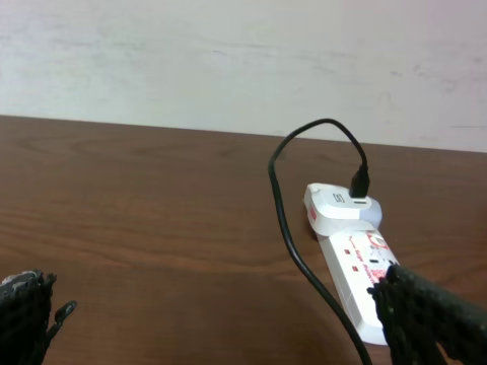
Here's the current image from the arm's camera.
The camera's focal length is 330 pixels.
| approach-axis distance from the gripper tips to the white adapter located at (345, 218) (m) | 0.213 |
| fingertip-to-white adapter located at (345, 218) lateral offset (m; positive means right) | 0.136 |
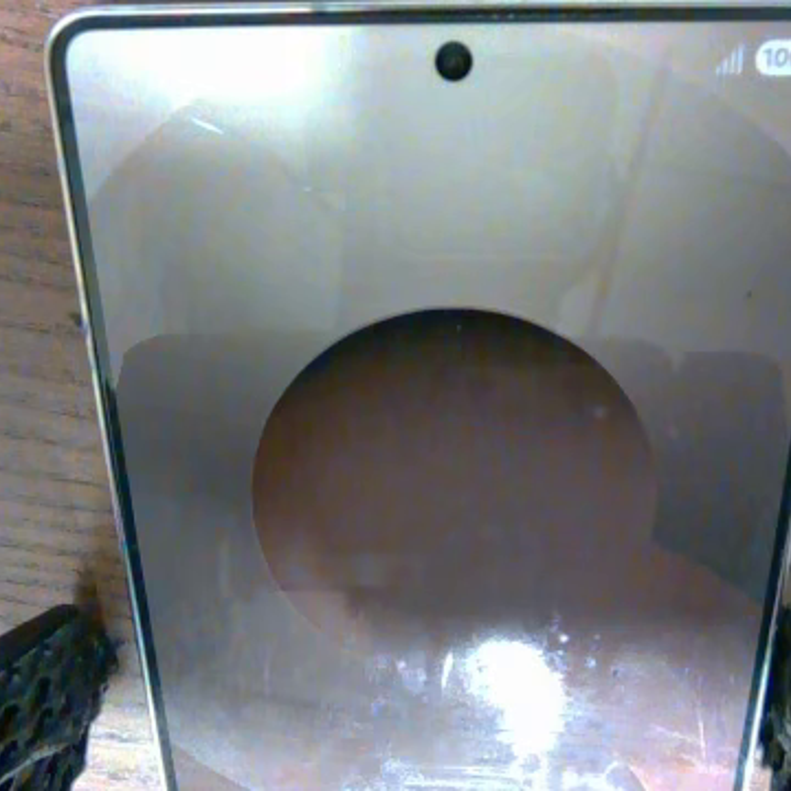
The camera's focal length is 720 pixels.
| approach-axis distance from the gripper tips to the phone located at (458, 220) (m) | 0.006 |
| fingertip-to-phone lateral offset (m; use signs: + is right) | 0.004 |
